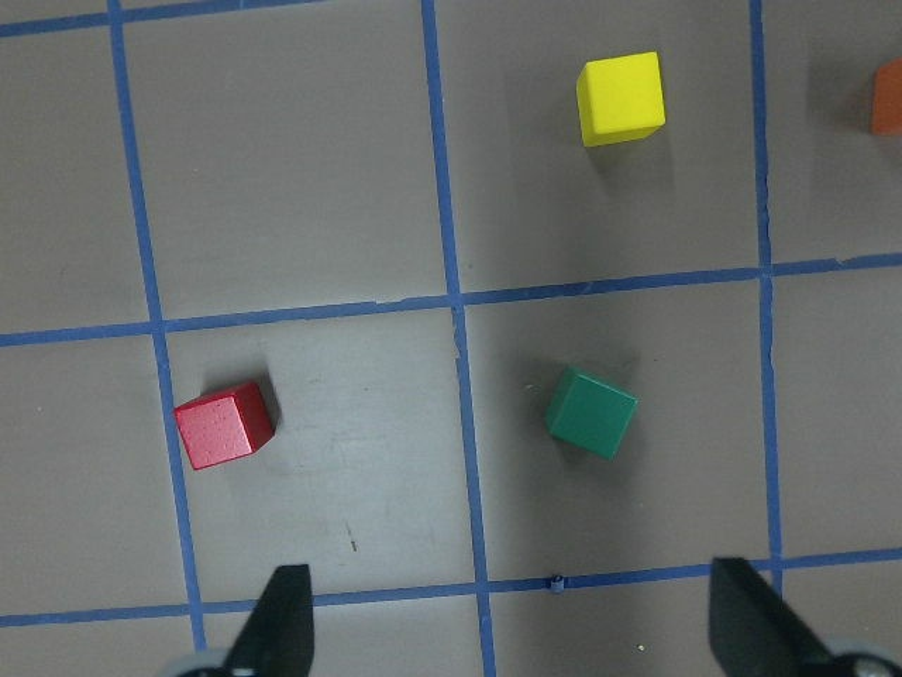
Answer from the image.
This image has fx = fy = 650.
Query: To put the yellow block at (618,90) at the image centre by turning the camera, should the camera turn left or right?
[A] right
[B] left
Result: [A]
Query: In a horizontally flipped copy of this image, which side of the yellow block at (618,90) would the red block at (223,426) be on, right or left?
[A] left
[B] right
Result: [B]
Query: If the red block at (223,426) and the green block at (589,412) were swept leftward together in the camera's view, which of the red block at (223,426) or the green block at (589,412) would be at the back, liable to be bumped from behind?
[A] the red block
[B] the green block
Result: [B]
